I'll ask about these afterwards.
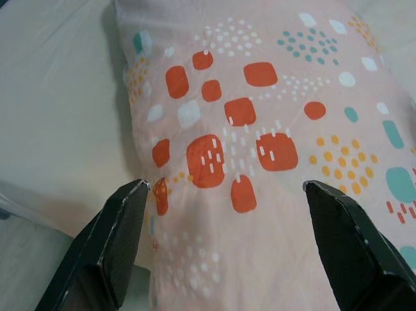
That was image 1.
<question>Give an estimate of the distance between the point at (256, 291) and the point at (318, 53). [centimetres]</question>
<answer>22.5</answer>
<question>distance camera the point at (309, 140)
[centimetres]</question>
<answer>22.4</answer>
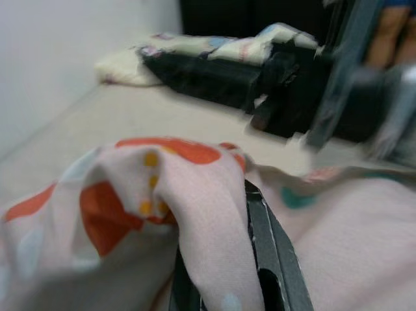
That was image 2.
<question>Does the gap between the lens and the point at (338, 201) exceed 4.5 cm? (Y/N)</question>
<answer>Y</answer>
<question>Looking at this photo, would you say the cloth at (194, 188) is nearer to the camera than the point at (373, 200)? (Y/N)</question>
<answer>Y</answer>
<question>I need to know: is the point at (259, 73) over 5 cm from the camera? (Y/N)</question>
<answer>Y</answer>
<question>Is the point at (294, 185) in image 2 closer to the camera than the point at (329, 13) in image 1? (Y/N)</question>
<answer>Y</answer>
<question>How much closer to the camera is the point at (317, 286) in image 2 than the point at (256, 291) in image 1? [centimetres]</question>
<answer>11.7</answer>
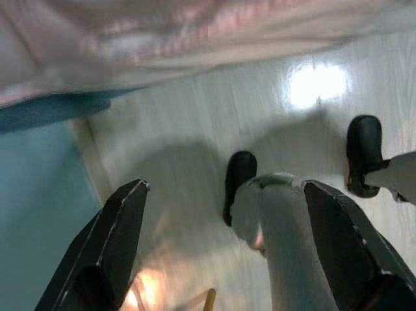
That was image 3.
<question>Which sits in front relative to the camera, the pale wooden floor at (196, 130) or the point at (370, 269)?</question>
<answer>point at (370, 269)</answer>
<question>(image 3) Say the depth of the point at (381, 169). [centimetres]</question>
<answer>54.8</answer>
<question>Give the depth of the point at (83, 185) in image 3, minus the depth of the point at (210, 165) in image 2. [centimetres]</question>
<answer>55.6</answer>
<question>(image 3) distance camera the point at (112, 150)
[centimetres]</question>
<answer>64.8</answer>
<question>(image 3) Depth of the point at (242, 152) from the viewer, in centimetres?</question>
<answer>63.8</answer>
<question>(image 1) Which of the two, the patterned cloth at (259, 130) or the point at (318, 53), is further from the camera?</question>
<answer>point at (318, 53)</answer>
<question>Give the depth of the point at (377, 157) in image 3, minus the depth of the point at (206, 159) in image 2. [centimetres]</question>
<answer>52.5</answer>
